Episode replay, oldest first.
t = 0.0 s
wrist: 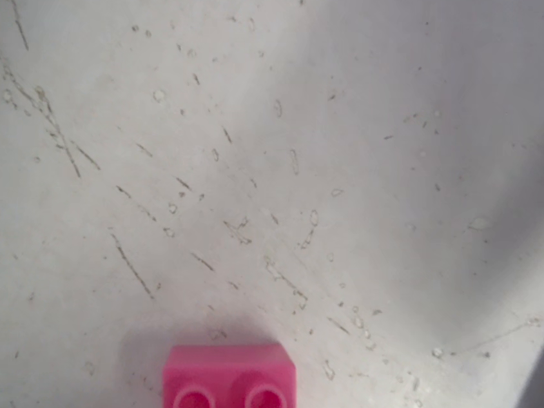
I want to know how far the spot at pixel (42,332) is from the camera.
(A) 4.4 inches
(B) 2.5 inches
A
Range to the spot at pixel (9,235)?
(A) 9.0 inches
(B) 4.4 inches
B
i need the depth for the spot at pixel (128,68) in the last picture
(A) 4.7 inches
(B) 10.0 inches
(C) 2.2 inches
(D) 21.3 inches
A
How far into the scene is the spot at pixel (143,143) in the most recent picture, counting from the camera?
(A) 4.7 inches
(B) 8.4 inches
A
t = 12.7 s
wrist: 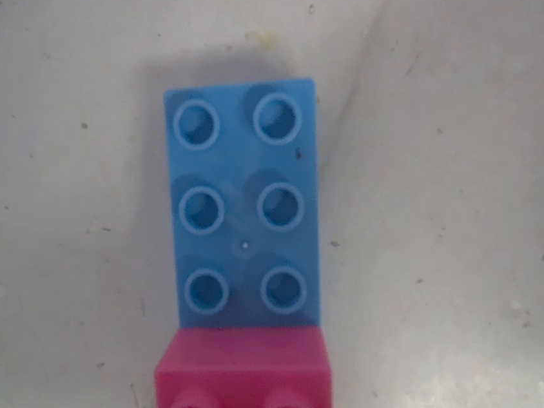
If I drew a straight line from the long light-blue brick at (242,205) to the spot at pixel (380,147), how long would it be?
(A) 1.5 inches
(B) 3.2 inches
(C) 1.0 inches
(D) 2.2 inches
A
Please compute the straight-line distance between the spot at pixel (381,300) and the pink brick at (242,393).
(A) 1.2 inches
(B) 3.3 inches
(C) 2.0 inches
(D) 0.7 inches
C
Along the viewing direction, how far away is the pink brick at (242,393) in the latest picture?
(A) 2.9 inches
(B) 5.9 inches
A
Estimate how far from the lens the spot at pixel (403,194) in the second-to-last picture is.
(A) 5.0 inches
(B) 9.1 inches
A
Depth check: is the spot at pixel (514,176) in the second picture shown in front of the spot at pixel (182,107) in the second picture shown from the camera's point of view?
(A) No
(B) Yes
A
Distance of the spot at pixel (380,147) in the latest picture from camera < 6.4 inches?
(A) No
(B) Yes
B
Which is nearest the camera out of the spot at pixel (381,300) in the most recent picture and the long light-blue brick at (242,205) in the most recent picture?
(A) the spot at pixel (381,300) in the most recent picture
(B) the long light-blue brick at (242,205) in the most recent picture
B
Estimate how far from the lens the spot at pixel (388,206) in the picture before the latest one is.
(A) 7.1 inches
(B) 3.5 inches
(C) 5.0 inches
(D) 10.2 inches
C
